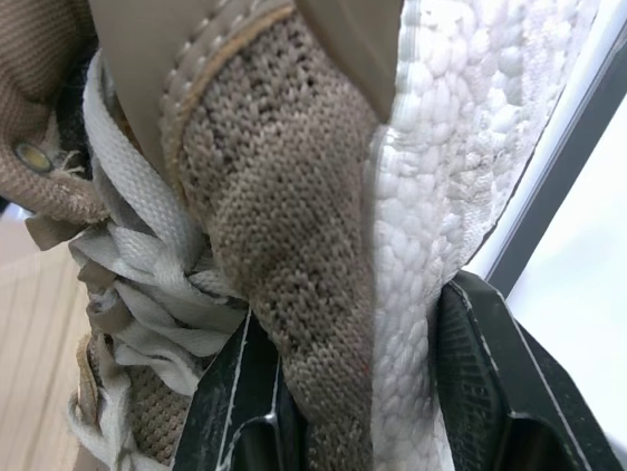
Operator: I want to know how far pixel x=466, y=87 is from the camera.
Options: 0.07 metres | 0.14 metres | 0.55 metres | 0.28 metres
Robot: 0.07 metres
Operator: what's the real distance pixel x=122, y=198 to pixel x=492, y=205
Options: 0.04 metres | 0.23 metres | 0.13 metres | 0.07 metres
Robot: 0.07 metres
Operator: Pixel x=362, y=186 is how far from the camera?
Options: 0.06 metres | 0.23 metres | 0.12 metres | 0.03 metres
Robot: 0.06 metres
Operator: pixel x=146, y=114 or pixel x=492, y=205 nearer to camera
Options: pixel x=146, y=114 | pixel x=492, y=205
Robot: pixel x=146, y=114
